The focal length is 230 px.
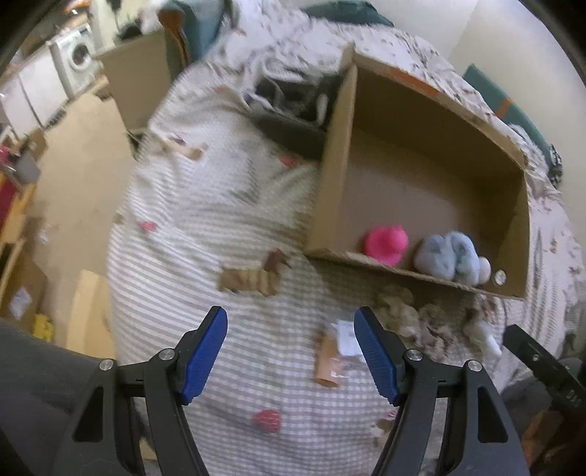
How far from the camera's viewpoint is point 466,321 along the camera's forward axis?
218 mm

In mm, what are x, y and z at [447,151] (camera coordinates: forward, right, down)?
(227, 211, -131)

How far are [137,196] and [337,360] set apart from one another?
0.298m

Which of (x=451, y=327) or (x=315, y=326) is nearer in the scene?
(x=315, y=326)

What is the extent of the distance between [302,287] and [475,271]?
0.193 m

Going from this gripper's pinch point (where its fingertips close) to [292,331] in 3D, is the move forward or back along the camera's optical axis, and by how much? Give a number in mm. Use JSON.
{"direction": "forward", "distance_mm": 53}

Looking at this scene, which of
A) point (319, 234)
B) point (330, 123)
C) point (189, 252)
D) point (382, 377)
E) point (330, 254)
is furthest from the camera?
point (330, 123)

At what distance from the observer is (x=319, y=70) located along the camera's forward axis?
1.413 ft

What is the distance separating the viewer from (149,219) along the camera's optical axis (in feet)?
0.720

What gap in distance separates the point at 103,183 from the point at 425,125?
1216 mm

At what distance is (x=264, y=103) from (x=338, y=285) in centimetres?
26.3

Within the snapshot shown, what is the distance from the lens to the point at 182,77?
12.17 inches

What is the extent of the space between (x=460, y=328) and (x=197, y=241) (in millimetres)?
331

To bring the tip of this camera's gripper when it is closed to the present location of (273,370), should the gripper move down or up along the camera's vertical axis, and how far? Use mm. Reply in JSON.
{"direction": "down", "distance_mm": 62}

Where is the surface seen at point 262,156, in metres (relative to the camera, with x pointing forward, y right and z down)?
(0.270, -0.036, -0.118)

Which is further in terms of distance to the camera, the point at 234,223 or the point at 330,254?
the point at 234,223

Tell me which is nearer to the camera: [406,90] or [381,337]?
[381,337]

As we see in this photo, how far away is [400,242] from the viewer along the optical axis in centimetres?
21.1

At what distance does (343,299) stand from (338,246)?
0.059 meters

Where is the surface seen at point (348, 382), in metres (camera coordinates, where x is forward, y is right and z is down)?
(0.166, 0.050, 0.116)

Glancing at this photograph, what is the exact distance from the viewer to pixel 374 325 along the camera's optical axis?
0.094m

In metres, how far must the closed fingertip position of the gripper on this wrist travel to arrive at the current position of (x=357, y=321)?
0.041

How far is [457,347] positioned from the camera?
0.650 feet

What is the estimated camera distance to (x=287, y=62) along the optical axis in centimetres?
43.8

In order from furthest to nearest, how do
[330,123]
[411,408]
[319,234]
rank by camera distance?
[330,123], [319,234], [411,408]

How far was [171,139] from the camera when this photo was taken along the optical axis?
0.263 metres

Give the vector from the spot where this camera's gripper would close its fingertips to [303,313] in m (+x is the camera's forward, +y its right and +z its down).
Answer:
(0.065, 0.011, 0.023)
